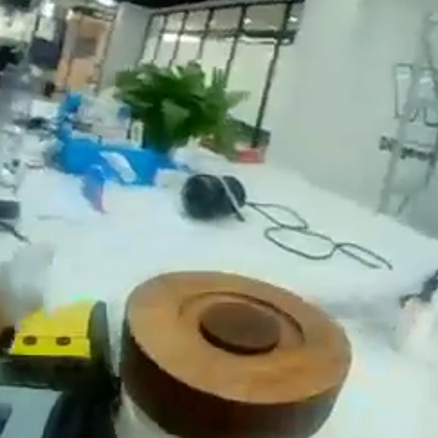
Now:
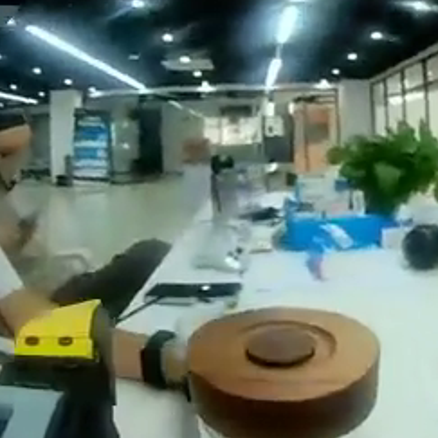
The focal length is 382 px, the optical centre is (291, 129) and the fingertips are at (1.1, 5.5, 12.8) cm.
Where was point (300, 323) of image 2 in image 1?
[251, 298]
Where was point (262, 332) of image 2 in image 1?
[214, 306]
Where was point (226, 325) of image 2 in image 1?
[166, 291]
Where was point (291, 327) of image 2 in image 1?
[243, 302]
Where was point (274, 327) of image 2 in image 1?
[224, 299]
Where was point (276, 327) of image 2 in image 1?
[226, 300]
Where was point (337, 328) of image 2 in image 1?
[293, 309]
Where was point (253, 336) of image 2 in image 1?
[206, 310]
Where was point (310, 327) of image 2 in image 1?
[265, 304]
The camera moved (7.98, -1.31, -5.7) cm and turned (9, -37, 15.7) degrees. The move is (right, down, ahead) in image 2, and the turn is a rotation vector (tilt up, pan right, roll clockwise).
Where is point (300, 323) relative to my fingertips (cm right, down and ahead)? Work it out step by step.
In image 1: (251, 298)
Lens distortion: noticeable, but triangulation still works here
Corrected for the turn = (251, 298) rotated by (-9, 37, -15.7) degrees = (609, 391)
Shift in x = 609 - 300 = 309 px
Pixels from centre = 609 - 291 = 318 px
Depth = (focal length * move right - pixels from centre * move ahead) / shift = (382 * 7.98 - 318 * (-5.7)) / 309 = (3048.36 - (-1812.6)) / 309 = 4860.96 / 309 = 15.7 cm
Right of the camera: about 0.4 cm
Down from the camera: about 8.8 cm
From the fingertips = (right, down, depth) - fingertips = (0.4, 8.8, 15.7) - (1.1, 5.5, 12.8) = (-0.7, 3.3, 2.9) cm
Between the fingers? no
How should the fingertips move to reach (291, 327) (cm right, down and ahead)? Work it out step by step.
In image 1: (243, 302)
Lens distortion: noticeable, but triangulation still works here
Corrected for the turn = (243, 302) rotated by (-9, 37, -15.7) degrees = (598, 396)
Shift in x = 598 - 291 = 307 px
Pixels from centre = 598 - 291 = 307 px
Depth = (focal length * move right - pixels from centre * move ahead) / shift = (382 * 7.98 - 307 * (-5.7)) / 307 = (3048.36 - (-1749.9)) / 307 = 4798.26 / 307 = 15.6 cm
Right of the camera: about 0.0 cm
Down from the camera: about 8.9 cm
From the fingertips = (right, down, depth) - fingertips = (0.0, 8.9, 15.6) - (1.1, 5.5, 12.8) = (-1.1, 3.4, 2.8) cm
Between the fingers? no
